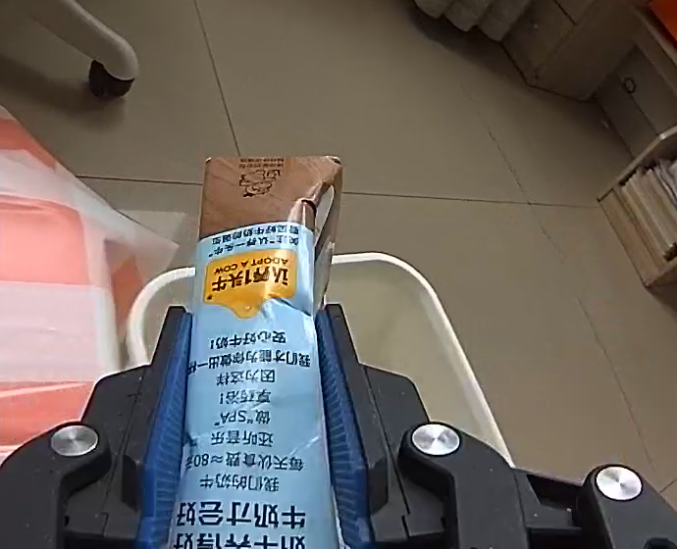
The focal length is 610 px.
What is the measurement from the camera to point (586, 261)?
3.674 feet

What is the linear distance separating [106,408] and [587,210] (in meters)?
1.300

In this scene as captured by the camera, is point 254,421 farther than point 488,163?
No

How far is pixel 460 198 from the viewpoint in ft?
3.338

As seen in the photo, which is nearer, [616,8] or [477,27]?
[616,8]

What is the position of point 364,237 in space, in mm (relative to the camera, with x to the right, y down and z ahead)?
(36, -51, 844)

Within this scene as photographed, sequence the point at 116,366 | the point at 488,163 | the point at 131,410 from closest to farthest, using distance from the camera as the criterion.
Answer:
the point at 131,410 → the point at 116,366 → the point at 488,163

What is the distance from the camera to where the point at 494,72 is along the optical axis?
138.0 centimetres

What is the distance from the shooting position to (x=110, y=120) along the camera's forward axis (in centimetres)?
71.2

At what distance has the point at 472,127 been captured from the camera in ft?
3.827

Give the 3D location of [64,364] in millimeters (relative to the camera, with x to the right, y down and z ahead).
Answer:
(-135, 49, 280)

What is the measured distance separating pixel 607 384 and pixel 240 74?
799 mm

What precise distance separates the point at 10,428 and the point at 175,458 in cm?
20.6

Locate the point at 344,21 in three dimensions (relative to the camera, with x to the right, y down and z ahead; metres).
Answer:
(0.021, -0.509, 1.150)

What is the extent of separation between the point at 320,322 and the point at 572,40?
4.847ft

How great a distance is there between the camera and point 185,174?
73.5cm

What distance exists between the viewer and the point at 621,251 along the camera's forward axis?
1.226 m

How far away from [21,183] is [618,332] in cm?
103.8

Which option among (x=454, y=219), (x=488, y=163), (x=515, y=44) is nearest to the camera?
(x=454, y=219)

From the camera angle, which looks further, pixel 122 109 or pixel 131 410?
pixel 122 109

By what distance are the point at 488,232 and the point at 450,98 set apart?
0.345 m

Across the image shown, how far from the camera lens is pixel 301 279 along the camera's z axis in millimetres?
119

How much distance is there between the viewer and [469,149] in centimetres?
111.2
